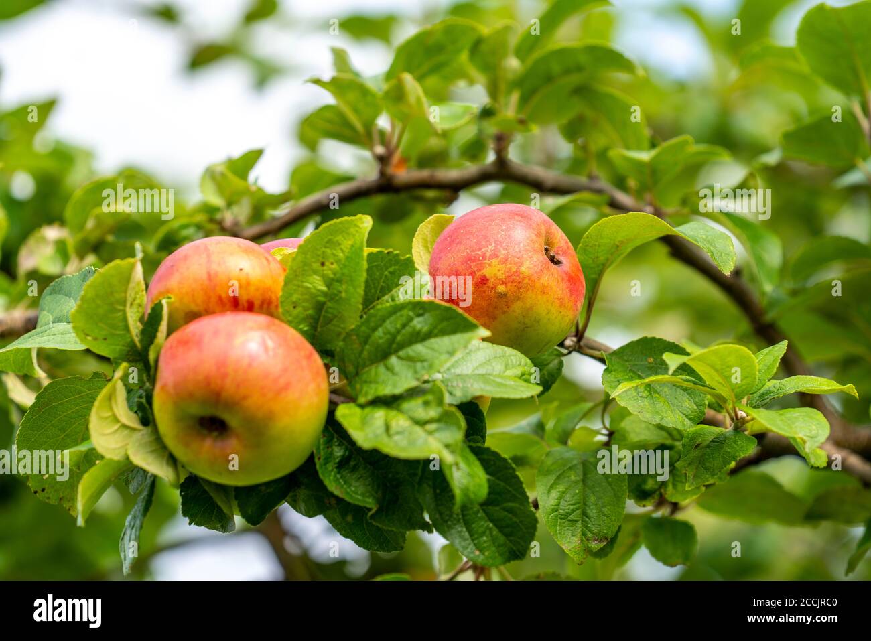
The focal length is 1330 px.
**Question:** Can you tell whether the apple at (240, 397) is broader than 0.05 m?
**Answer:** Yes.

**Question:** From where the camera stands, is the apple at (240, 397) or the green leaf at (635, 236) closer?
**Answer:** apple

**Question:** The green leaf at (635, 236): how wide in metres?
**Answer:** 0.050

